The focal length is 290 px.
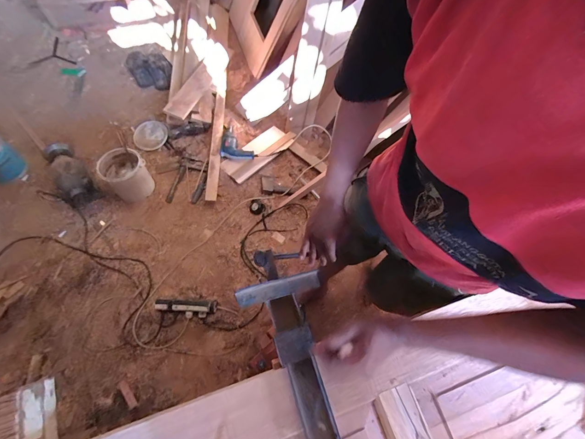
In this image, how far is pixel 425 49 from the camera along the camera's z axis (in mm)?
238

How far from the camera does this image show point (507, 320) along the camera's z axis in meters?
0.353

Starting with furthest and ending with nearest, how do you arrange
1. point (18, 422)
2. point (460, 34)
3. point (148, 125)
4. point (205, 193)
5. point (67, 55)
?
point (67, 55), point (148, 125), point (205, 193), point (18, 422), point (460, 34)

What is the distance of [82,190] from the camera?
139.3cm

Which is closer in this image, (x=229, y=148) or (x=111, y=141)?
(x=229, y=148)

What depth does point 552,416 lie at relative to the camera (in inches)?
20.92

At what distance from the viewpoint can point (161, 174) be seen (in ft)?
5.211

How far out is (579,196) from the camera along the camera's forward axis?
17.6 centimetres

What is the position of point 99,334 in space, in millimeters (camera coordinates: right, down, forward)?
(-838, 499, 1242)

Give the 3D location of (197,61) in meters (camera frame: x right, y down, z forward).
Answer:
(-0.628, -1.045, 1.903)

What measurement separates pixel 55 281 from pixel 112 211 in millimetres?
400

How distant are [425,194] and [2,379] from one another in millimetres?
1699

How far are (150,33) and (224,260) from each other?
1.899 metres

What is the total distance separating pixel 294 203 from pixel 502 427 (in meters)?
1.154

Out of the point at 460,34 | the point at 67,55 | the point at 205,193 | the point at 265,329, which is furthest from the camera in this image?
the point at 67,55

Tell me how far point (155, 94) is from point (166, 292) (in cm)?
131.8

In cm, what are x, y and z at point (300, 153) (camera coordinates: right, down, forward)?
(4.6, -38.7, 169.6)

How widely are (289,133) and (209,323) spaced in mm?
1129

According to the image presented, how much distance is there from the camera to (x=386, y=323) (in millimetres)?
413

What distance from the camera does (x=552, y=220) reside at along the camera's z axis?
7.85 inches

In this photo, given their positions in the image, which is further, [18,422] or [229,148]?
[229,148]

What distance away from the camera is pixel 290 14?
1.680 metres

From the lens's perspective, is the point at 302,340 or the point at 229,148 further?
the point at 229,148
